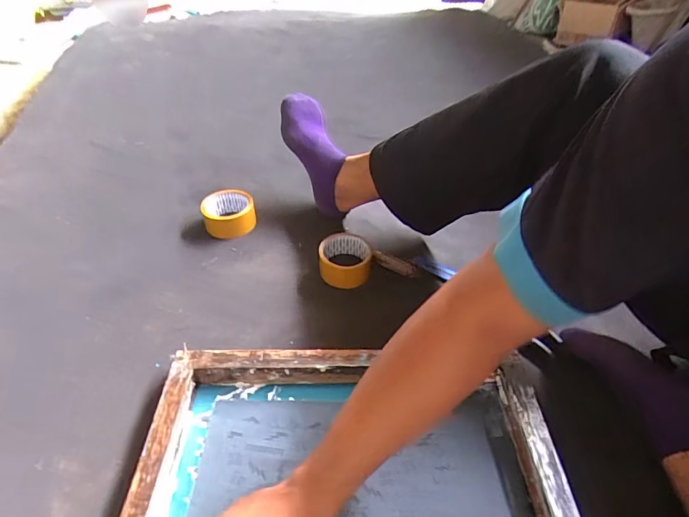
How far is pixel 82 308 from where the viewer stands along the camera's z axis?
665 mm

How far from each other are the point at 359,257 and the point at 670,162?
510 mm

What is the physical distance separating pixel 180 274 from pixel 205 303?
8.7 cm

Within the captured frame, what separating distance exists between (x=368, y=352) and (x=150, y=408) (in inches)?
11.40

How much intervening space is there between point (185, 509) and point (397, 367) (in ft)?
0.949

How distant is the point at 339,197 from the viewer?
2.552 feet

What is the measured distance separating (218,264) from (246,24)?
4.439 ft

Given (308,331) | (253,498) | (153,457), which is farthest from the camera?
(308,331)

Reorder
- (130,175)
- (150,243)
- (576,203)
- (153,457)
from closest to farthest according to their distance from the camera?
1. (576,203)
2. (153,457)
3. (150,243)
4. (130,175)

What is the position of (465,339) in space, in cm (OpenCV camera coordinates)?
(10.7, 7.2, 38.6)

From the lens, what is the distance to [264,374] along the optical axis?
0.570 m

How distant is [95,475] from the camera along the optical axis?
0.497 meters

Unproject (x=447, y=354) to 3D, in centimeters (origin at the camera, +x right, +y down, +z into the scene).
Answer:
(9.3, 8.6, 39.1)

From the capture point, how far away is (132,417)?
1.795ft

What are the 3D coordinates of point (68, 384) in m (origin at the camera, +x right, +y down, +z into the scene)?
(-0.367, 0.168, 0.580)

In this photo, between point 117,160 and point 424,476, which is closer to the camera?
point 424,476

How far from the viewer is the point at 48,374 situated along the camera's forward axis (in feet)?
1.923

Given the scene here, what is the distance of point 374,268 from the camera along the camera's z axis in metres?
0.717

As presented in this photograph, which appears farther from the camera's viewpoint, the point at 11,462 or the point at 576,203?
the point at 11,462

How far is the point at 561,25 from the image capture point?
1708 millimetres

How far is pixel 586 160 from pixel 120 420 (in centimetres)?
57.4

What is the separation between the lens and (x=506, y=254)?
0.347m

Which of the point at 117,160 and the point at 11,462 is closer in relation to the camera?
the point at 11,462
